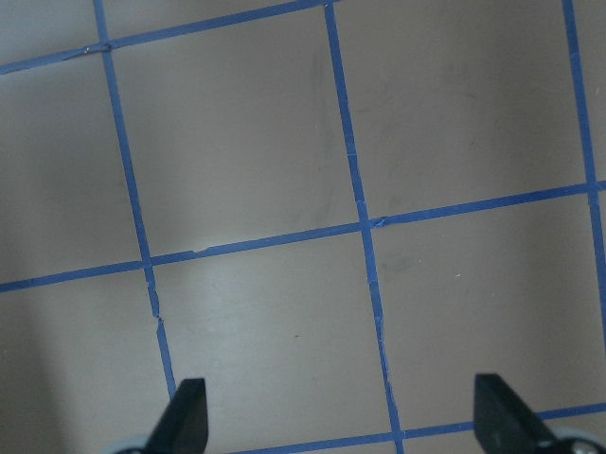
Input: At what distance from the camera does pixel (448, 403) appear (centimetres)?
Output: 47.8
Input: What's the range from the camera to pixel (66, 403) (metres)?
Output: 0.508
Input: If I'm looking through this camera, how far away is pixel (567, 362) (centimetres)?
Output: 46.7
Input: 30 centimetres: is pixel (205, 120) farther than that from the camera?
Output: yes
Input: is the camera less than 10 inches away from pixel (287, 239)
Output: no
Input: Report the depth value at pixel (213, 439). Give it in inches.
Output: 19.7
